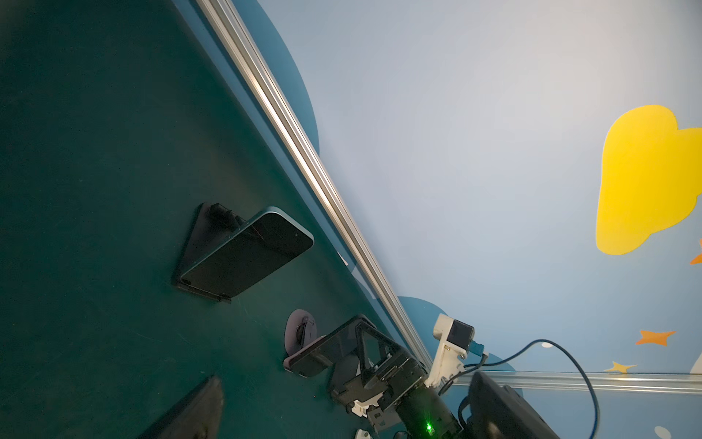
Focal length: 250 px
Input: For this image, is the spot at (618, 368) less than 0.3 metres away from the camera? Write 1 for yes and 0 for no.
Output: 0
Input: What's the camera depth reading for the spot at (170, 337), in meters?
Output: It's about 0.271 metres away.
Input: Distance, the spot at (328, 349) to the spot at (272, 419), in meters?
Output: About 0.117 metres, straight-line.
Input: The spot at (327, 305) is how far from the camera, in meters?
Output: 0.516 metres.
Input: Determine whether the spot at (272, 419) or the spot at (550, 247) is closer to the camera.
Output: Should be the spot at (272, 419).
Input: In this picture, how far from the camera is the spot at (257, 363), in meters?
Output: That's 0.352 metres.
